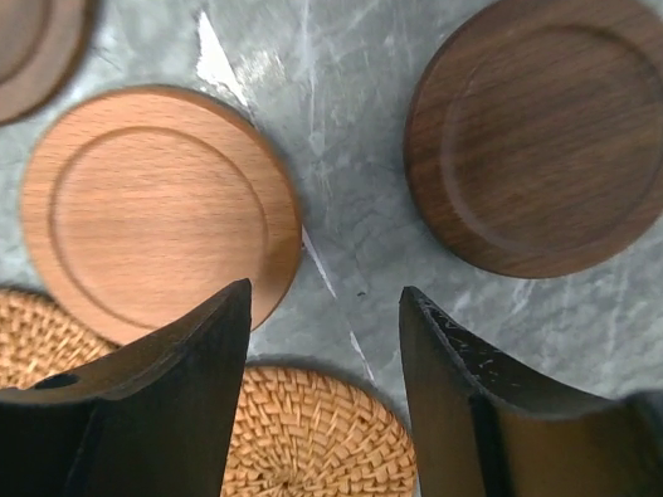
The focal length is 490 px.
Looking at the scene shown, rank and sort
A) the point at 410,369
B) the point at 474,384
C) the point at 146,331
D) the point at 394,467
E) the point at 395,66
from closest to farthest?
1. the point at 474,384
2. the point at 410,369
3. the point at 395,66
4. the point at 146,331
5. the point at 394,467

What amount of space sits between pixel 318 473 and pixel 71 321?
4.30 inches

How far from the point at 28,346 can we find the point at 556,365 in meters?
0.19

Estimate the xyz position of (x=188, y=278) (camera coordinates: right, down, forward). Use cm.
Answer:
(-4.8, 1.0, 16.6)

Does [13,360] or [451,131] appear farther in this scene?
[13,360]

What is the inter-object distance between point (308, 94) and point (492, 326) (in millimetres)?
103

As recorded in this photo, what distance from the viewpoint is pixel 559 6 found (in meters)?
0.13

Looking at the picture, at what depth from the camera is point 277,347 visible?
0.596ft

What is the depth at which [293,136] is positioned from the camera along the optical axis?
0.505 feet

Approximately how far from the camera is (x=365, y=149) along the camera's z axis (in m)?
0.15

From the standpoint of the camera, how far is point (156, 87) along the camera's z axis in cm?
14.8

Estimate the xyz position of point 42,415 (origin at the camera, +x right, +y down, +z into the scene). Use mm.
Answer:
(-28, 16, 49)

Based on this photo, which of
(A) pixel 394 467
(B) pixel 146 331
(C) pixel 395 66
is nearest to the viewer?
(C) pixel 395 66

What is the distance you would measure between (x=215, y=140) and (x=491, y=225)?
0.297ft

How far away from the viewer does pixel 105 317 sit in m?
0.17

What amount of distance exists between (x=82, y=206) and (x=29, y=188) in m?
0.02

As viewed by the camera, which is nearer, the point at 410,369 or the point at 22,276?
the point at 410,369

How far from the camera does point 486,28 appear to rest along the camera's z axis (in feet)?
0.45

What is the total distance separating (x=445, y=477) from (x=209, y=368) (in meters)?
0.05

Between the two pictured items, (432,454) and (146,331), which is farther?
(146,331)

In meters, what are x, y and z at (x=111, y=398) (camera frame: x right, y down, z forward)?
(-0.029, 0.020, 0.066)

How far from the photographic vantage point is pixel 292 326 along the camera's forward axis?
0.18m

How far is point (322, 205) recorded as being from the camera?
0.532ft
